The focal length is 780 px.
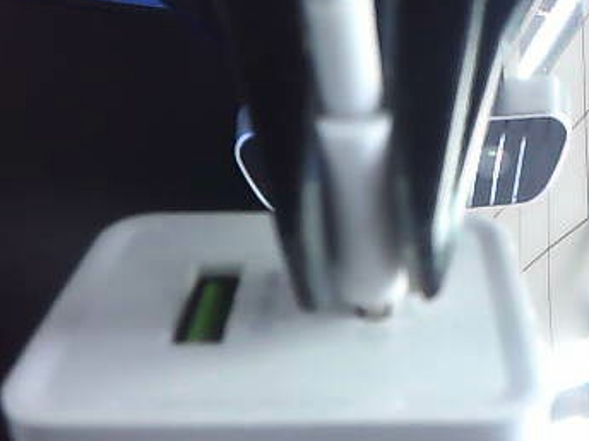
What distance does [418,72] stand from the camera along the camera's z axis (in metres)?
0.09

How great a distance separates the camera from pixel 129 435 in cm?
8.0

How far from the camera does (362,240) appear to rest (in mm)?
85

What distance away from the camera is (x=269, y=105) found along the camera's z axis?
0.280ft

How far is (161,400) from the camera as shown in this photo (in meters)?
0.08

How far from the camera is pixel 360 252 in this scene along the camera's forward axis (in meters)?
0.09

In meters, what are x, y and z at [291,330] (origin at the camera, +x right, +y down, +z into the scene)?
(0.000, 0.012, 0.087)

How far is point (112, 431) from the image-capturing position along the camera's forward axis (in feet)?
0.26

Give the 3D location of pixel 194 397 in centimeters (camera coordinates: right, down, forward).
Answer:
(-1.0, 1.7, 8.1)

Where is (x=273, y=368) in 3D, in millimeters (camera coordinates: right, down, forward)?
(-2, 15, 83)

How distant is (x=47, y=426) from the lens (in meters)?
0.08

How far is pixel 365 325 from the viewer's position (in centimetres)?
8.7
